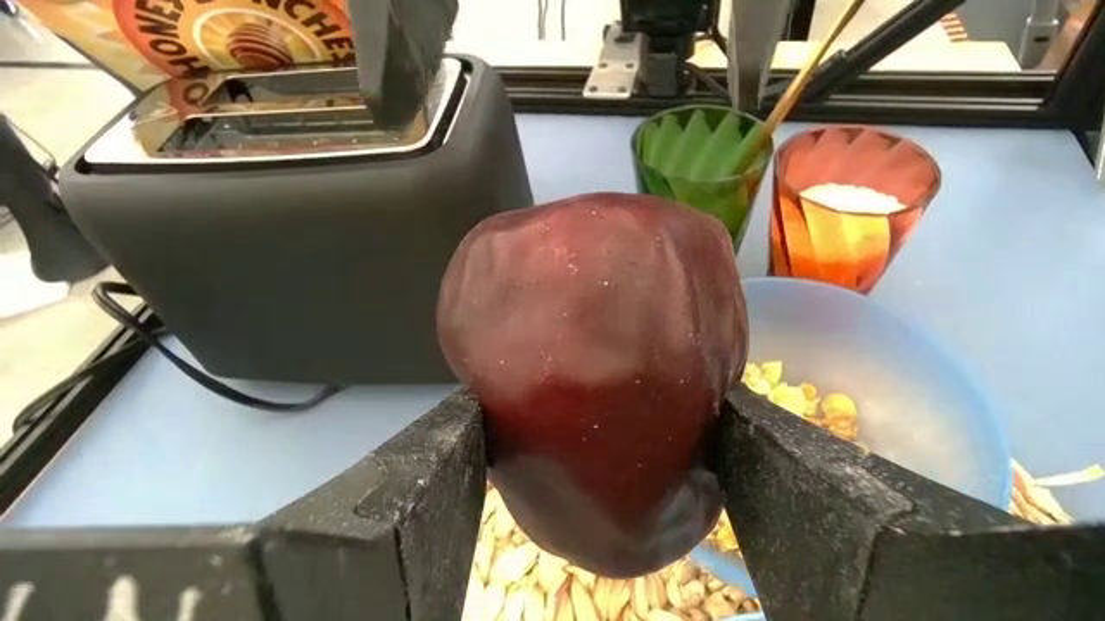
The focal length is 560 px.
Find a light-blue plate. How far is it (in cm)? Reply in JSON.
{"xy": [846, 345], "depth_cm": 31.0}
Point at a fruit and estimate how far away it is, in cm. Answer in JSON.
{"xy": [593, 319], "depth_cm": 8.2}
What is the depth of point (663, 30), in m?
0.542
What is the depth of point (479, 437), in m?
0.092
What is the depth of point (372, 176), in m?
0.262
